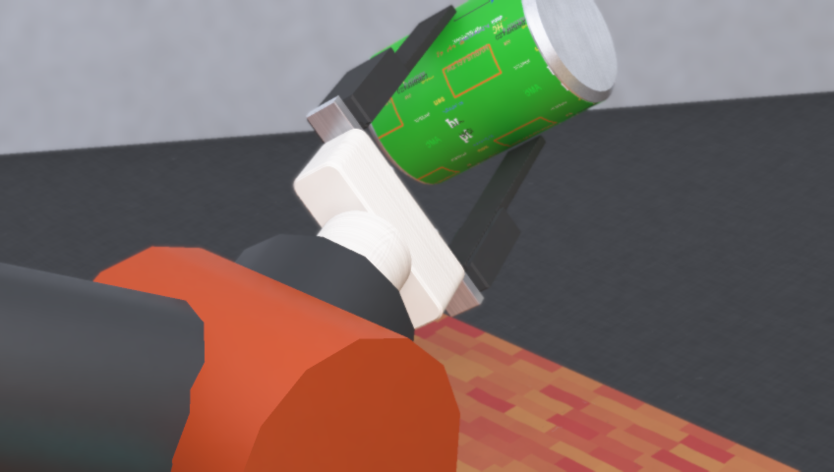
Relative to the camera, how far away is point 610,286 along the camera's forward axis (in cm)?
252.9

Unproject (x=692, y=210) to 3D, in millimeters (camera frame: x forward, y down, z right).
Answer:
(2714, -39, 425)

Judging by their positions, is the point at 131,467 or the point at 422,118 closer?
the point at 131,467

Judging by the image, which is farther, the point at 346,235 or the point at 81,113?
the point at 81,113

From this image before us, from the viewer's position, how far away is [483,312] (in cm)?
249.9

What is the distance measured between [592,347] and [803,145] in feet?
2.31

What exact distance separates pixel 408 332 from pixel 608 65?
238 millimetres

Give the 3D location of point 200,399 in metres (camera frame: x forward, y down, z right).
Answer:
(0.579, 0.054, -0.071)

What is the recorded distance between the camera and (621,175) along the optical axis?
112.22 inches

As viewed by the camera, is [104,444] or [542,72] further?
[542,72]

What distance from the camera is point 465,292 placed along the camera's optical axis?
2.532ft

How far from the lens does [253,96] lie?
10.207 ft

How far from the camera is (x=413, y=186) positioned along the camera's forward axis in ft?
9.48

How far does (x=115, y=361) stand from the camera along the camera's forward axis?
57.2cm

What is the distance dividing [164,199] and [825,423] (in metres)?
1.24

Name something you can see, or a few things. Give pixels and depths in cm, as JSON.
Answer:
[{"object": "can", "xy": [495, 84], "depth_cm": 83.1}]

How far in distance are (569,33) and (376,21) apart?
2224mm

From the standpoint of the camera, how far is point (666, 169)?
285.3 cm
